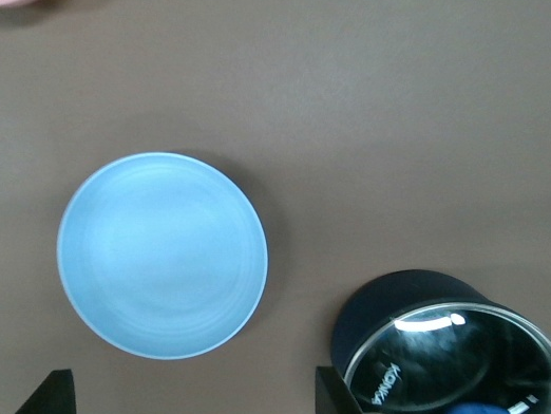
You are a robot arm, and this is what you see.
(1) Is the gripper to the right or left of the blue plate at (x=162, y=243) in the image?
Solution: right
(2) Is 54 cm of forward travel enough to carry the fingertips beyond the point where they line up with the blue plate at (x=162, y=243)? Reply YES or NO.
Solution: YES
